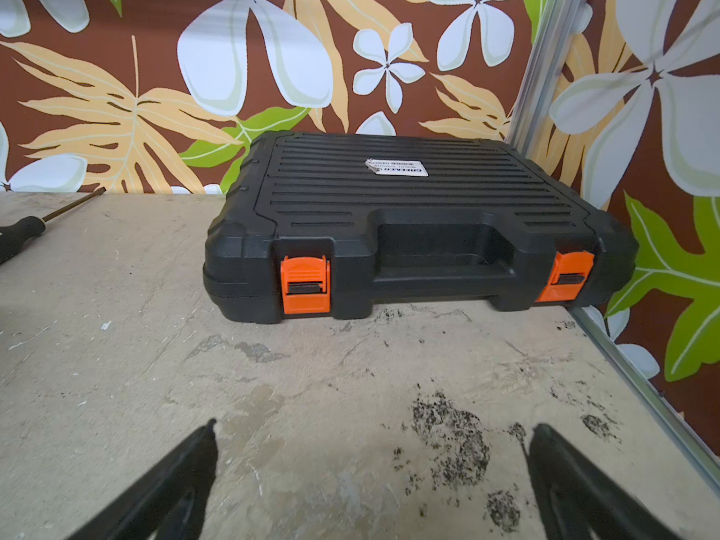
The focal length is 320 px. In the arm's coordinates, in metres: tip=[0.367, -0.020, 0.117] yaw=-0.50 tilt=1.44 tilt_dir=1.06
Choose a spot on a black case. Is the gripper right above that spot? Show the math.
Black case: at (409, 216)
Spot straight below the gripper: below the picture
Error right in the picture ≈ 0.032 m
Error up in the picture ≈ 0.194 m
Picture right, in the arm's axes = (cos(yaw), sin(yaw)) = (cos(-0.50), sin(-0.50)) = (0.878, -0.479)
Picture up, in the arm's axes = (-sin(yaw), cos(yaw)) = (0.479, 0.878)
Move = error right · picture right + error up · picture up = 0.032 · (0.878, -0.479) + 0.194 · (0.479, 0.878) = (0.121, 0.155) m
Goal = tip + move = (0.367, -0.020) + (0.121, 0.155) = (0.488, 0.135) m
Distance to move = √(0.121² + 0.155²) = 0.197 m
Lined up (within 0.02 m)? 0.197 ≥ 0.02, so no
